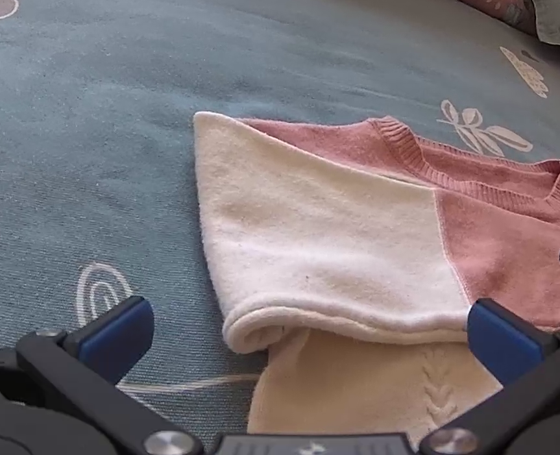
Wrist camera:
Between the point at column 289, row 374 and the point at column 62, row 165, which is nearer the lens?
point at column 289, row 374

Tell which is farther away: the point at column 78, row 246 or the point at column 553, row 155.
point at column 553, row 155

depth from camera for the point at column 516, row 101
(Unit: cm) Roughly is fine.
54

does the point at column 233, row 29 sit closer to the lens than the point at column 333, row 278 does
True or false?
False

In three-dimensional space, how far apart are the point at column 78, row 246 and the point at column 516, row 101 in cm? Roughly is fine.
53

